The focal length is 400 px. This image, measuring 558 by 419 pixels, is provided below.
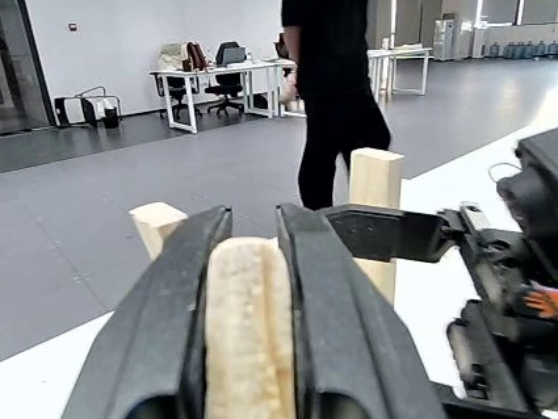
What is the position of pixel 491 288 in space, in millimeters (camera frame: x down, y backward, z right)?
(34, -172, 92)

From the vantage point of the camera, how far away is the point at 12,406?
400 mm

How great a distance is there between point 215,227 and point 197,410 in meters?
0.035

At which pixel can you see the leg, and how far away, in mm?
(250, 377), 66 mm

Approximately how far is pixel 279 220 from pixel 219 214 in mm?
13

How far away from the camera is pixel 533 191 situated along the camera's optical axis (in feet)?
0.523

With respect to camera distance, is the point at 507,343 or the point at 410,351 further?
the point at 507,343

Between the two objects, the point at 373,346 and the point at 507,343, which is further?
the point at 507,343

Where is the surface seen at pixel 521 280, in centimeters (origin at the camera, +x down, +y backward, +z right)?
(2.9, -16.2, 9.9)

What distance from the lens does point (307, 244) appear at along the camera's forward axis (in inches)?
2.95

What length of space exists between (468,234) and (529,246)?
0.092 ft

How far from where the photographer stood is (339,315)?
0.061 m

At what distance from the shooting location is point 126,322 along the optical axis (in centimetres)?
6.2

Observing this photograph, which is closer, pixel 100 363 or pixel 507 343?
pixel 100 363

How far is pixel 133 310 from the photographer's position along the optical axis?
0.064m

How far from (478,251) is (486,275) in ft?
0.037

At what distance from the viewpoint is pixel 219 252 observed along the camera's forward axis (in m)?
0.071

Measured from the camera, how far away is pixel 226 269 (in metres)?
0.069
